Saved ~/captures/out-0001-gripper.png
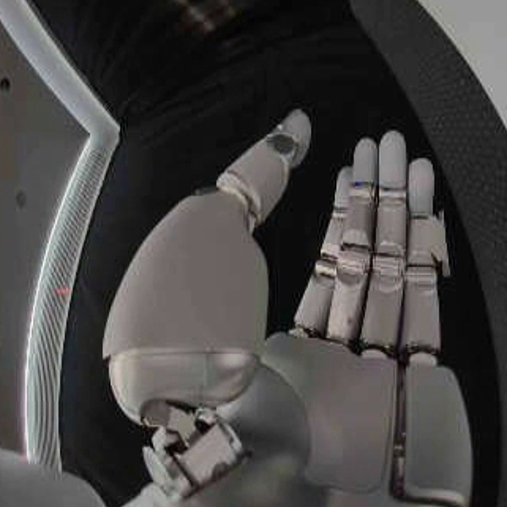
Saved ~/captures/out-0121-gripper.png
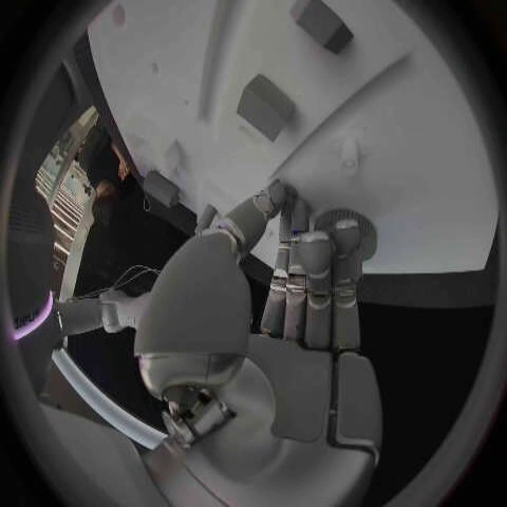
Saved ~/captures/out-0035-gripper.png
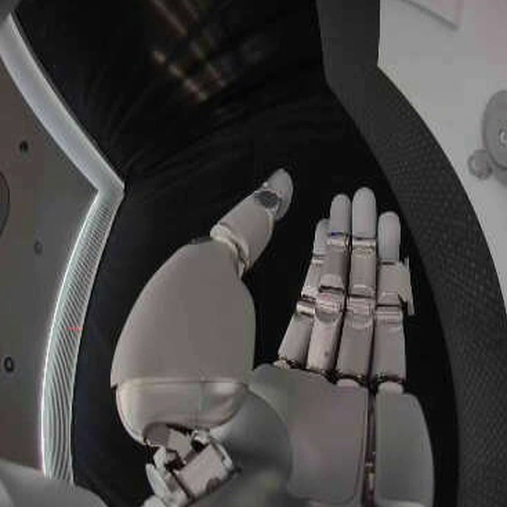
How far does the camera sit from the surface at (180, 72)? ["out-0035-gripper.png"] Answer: The surface at (180, 72) sits about 0.98m away.
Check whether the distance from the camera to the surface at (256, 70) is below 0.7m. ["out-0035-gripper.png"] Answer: no
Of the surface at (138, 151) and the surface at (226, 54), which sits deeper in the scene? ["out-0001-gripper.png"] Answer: Looks like the surface at (138, 151).
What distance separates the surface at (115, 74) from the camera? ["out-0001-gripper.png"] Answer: Estimated at 1.24m.
